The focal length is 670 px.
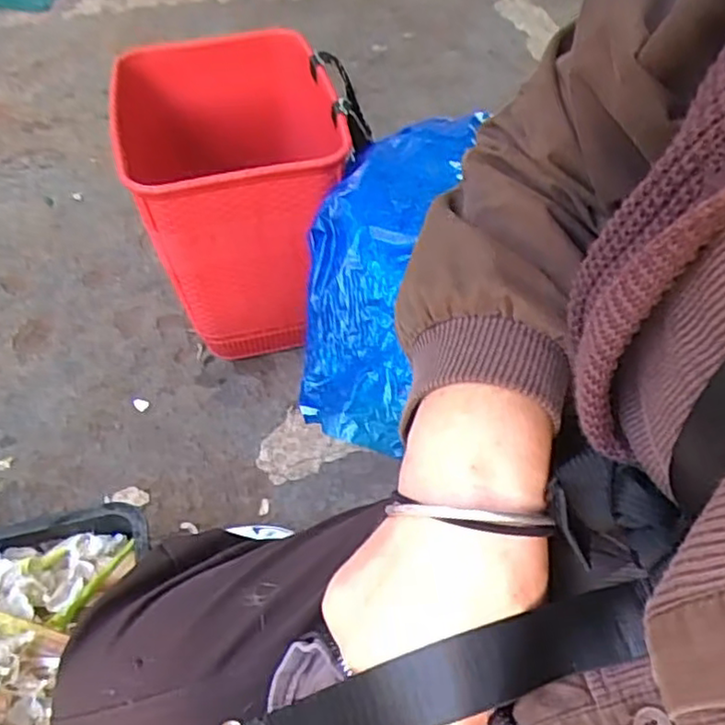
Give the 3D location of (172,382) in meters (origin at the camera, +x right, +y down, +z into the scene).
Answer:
(-0.285, 0.030, 1.013)

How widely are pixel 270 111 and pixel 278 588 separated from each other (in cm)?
82.2

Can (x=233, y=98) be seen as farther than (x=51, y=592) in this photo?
Yes

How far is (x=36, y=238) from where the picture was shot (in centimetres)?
122.2

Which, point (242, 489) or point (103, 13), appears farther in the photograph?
point (103, 13)

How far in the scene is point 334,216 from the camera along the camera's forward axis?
0.738 m

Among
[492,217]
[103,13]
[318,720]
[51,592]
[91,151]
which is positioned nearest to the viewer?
[318,720]

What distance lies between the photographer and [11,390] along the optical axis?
3.330ft

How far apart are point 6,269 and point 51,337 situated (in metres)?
0.211

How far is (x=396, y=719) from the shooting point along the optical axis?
0.754 ft

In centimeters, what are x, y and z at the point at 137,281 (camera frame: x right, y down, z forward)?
(-38.6, -14.0, 115.6)

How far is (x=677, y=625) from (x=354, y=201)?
0.628 metres

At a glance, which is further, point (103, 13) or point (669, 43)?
point (103, 13)

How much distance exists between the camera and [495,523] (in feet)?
0.766

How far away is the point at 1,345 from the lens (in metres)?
1.071

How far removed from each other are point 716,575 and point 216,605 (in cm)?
28.3

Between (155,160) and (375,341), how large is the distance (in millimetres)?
562

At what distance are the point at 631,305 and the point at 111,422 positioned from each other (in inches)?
35.02

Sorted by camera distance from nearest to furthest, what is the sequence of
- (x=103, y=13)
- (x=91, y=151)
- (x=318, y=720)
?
1. (x=318, y=720)
2. (x=91, y=151)
3. (x=103, y=13)

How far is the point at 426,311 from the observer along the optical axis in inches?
11.31

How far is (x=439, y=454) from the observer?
249 millimetres

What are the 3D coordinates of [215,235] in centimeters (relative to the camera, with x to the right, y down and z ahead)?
(-17.8, -15.4, 81.7)

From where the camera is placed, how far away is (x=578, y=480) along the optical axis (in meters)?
0.249
